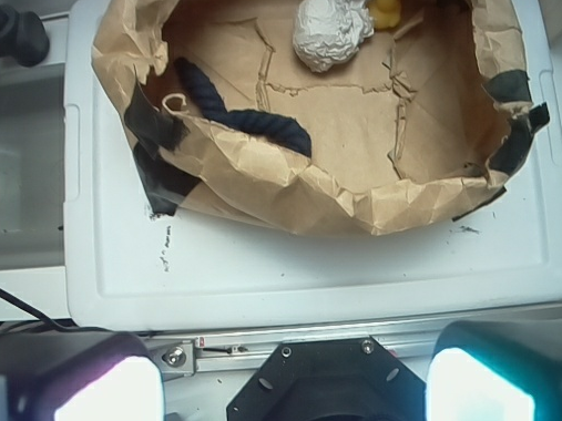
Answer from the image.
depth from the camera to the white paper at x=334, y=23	0.270 m
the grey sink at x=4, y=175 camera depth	0.329 m
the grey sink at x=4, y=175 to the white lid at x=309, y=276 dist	0.298 m
